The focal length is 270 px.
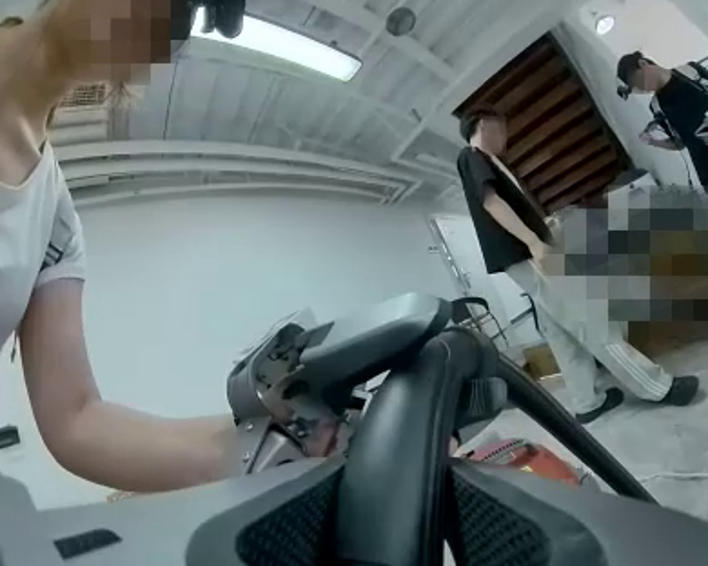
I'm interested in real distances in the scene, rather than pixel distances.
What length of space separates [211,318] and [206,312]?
0.056 m

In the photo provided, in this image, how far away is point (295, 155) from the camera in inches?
90.12

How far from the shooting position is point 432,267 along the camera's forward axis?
3.474 meters

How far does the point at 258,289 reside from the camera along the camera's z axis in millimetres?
2163

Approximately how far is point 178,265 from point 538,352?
9.323 feet

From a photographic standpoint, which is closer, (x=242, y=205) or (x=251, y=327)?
(x=251, y=327)

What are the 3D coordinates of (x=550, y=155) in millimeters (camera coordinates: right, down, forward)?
(2227, -1593, 2631)

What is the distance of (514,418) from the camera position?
1457mm

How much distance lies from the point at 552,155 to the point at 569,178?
1.495 ft

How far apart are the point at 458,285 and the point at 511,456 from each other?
11.120 ft

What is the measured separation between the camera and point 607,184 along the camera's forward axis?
2552mm

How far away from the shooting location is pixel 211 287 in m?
1.981

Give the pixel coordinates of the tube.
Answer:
(394, 472)

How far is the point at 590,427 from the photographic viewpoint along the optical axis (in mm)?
892

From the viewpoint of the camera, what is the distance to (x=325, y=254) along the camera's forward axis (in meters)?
2.660

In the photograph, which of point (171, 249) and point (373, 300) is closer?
point (171, 249)

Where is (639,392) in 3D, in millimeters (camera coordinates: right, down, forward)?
(1284, 459, 775)

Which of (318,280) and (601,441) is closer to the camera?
(601,441)
